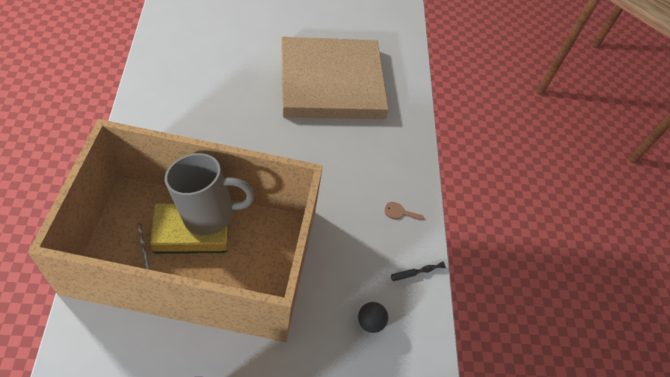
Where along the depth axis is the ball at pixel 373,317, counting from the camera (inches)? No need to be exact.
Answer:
About 29 inches.
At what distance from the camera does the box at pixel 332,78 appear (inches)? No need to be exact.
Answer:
Maybe 39 inches.
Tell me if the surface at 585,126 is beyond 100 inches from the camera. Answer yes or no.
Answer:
No
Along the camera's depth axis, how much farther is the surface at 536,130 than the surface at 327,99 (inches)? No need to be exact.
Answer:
The surface at 536,130 is 39 inches farther back.
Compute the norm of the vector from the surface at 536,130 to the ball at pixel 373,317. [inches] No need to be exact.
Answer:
Roughly 56 inches in a straight line.
